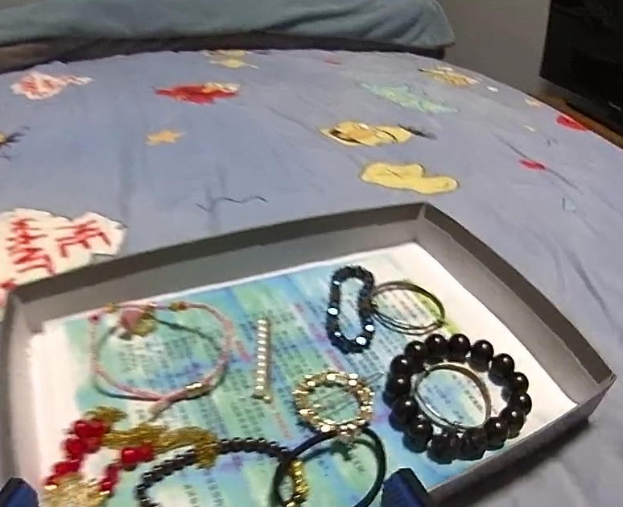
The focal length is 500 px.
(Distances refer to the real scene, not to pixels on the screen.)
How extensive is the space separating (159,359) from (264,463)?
3.37 inches

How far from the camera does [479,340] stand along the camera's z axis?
0.915 ft

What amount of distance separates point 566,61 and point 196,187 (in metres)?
1.66

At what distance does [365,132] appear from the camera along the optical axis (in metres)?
0.62

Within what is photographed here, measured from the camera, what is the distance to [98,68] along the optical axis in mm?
866

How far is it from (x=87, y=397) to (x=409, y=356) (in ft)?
0.56

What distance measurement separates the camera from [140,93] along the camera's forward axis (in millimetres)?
720

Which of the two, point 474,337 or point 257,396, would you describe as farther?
point 474,337

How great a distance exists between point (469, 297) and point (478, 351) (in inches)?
2.50

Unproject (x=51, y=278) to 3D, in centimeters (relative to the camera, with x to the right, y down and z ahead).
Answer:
(-14.6, 1.0, 25.4)

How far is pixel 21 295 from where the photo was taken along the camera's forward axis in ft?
0.81

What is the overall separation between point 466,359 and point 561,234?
0.24 meters

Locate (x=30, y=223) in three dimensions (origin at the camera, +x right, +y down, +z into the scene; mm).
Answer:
(-224, -32, 358)

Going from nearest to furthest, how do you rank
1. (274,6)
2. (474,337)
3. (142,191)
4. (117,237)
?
(474,337), (117,237), (142,191), (274,6)

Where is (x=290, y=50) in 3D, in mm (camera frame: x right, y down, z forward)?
(-32, -488, 1123)

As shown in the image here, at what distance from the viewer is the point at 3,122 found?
0.59 metres

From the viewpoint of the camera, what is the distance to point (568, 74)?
60.71 inches

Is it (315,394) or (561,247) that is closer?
(315,394)

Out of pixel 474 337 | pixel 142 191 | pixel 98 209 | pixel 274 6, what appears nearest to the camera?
pixel 474 337

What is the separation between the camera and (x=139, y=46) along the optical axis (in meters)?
1.00

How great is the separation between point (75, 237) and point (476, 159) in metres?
0.46

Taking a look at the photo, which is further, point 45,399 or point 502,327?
point 502,327

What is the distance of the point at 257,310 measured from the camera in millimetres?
295
